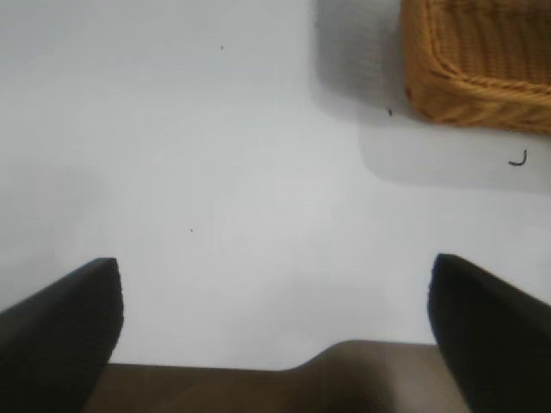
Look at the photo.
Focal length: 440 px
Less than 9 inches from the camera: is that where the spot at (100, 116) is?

No.

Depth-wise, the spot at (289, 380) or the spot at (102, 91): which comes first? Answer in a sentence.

The spot at (289, 380) is closer.

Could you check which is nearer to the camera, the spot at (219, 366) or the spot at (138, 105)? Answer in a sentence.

The nearer one is the spot at (219, 366).

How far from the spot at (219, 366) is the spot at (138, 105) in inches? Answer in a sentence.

The distance is about 9.0 inches.

